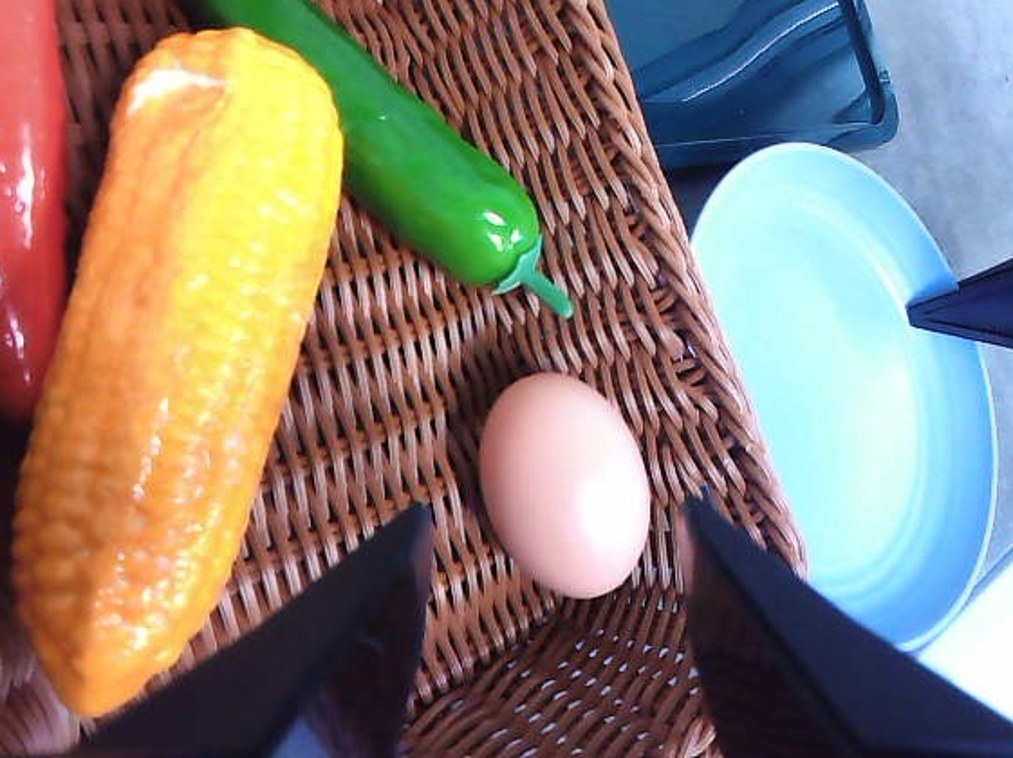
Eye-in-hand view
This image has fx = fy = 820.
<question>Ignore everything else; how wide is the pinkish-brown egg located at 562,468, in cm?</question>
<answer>4.4 centimeters</answer>
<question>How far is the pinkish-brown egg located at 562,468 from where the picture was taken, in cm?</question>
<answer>20.9 centimeters</answer>
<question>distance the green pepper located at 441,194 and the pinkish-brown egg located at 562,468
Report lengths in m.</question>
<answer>0.077 meters</answer>
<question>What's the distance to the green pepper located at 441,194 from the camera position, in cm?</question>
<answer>21.2 centimeters</answer>
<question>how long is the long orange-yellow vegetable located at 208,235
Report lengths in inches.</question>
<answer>5.3 inches</answer>
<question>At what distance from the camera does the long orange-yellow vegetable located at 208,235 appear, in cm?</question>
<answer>16.0 centimeters</answer>
